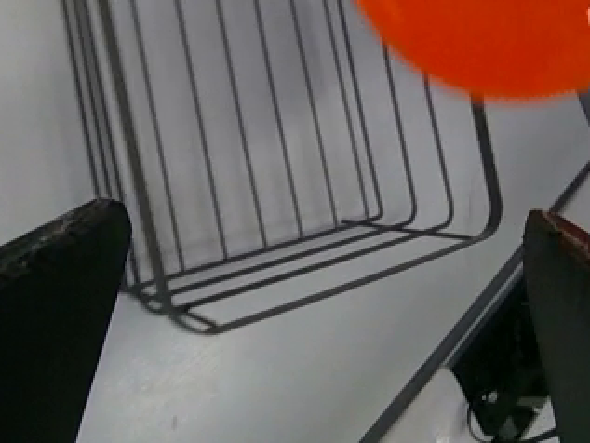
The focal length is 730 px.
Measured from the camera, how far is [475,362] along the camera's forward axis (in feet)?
1.932

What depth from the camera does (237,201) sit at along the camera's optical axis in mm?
463

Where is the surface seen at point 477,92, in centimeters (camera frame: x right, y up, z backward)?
(6.2, 4.4, -23.9)

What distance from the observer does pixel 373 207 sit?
542 mm

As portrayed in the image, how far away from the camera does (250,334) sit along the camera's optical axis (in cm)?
47.0

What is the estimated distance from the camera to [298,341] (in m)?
0.494

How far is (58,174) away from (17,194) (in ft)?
0.078

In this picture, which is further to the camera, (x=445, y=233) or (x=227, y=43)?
(x=445, y=233)

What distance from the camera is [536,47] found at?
234mm

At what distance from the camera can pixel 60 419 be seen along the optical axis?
0.413 ft

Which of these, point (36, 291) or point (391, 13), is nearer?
point (36, 291)

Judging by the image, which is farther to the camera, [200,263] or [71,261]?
[200,263]

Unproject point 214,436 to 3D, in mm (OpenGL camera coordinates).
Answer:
(-47, -127, -451)

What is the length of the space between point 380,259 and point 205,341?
0.156 metres

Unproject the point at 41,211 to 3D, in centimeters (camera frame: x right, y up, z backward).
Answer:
(-13.3, 0.6, -39.4)

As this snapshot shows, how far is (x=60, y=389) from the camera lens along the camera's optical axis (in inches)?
4.92

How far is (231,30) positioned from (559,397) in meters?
0.387

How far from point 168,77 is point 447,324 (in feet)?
0.990

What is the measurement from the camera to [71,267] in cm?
12.7

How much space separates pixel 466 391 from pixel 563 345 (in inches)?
19.07

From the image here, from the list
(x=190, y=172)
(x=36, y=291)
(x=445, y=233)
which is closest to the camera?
(x=36, y=291)

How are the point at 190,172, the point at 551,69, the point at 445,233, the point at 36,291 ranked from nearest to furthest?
1. the point at 36,291
2. the point at 551,69
3. the point at 190,172
4. the point at 445,233

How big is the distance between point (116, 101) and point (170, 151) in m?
0.043
